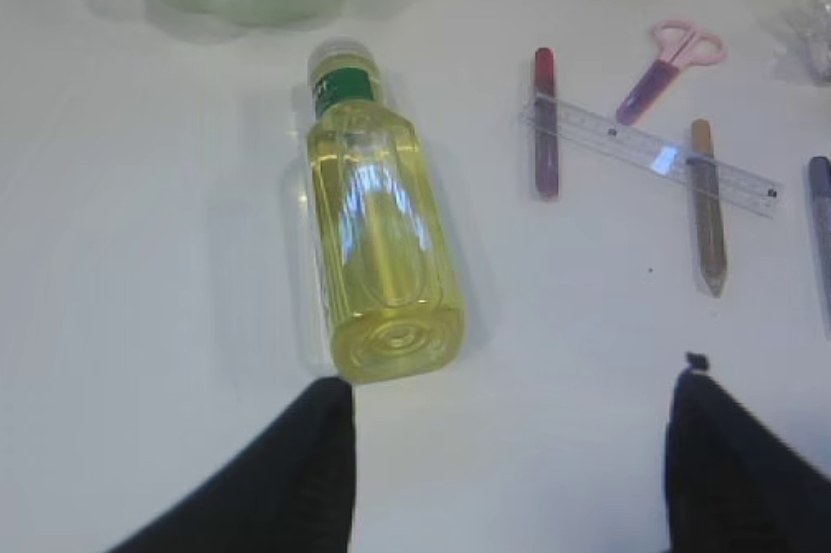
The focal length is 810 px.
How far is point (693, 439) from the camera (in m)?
0.104
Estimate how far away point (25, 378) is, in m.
0.376
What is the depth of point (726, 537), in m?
0.093
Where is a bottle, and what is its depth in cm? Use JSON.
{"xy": [390, 289], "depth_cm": 36.2}
